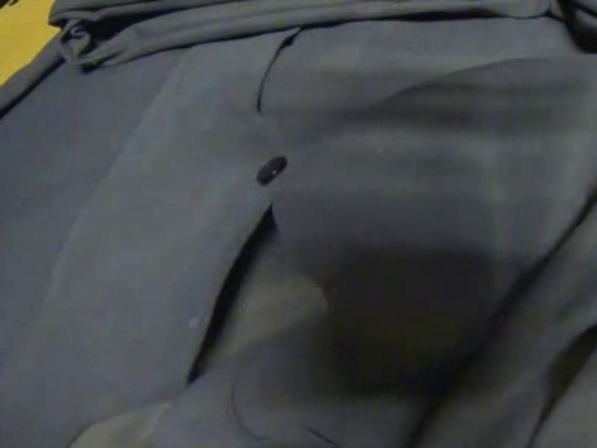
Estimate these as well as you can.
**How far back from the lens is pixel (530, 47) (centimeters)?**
15.9

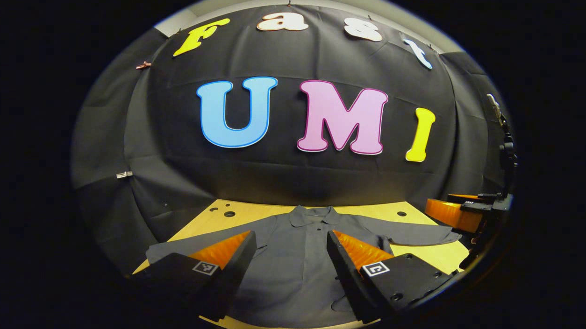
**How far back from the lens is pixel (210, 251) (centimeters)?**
9.4

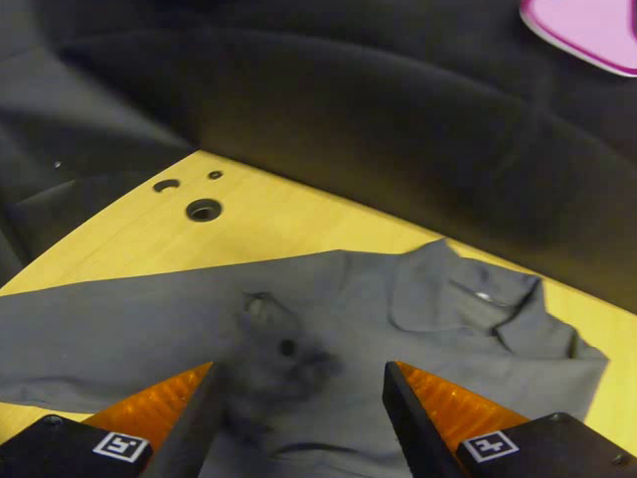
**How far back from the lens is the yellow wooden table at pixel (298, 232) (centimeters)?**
44.5

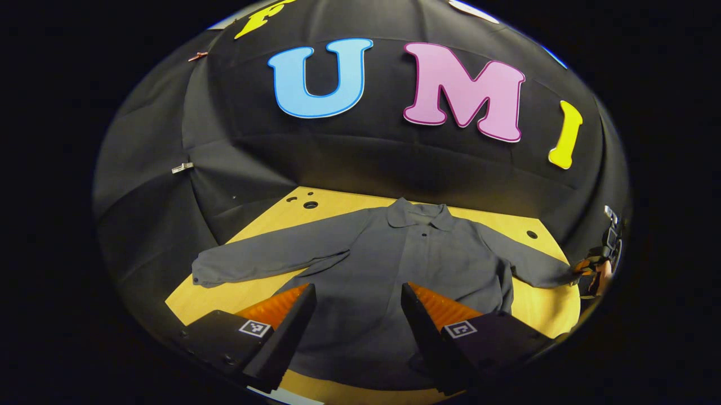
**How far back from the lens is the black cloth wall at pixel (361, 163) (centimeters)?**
58.5

